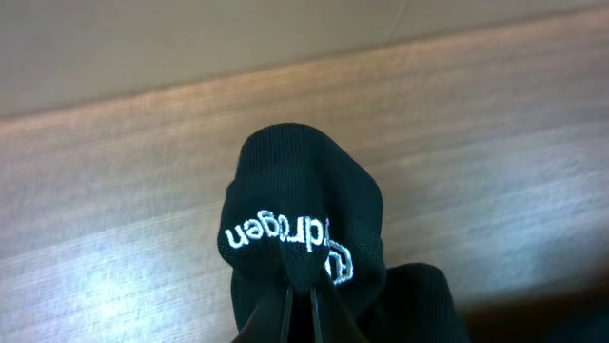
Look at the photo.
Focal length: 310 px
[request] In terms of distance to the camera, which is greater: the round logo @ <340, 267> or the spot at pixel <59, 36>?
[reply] the spot at pixel <59, 36>
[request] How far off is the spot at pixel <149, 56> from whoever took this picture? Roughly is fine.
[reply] 20cm
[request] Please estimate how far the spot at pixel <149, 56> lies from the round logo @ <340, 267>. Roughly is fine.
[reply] 19cm
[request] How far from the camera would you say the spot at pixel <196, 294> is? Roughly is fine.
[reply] 20cm
